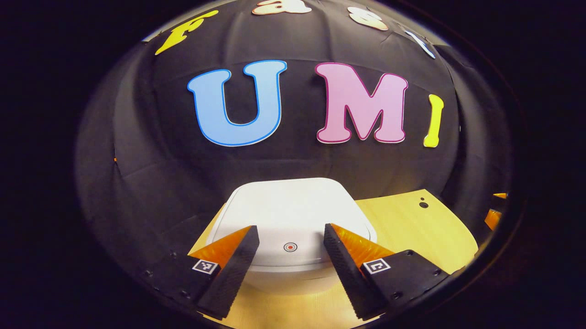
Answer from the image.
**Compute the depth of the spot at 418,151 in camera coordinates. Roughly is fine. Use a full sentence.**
Seen from the camera, the spot at 418,151 lies at a depth of 0.47 meters.

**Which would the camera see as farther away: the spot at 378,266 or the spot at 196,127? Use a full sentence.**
Comparing how far the spot at 378,266 and the spot at 196,127 are from the camera, the farther is the spot at 196,127.

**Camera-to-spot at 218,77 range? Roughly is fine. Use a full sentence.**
The distance between the lens and the spot at 218,77 is 0.32 meters.

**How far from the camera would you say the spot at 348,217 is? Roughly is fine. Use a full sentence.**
From the lens, the spot at 348,217 is about 0.18 meters away.

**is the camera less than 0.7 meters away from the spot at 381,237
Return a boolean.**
True

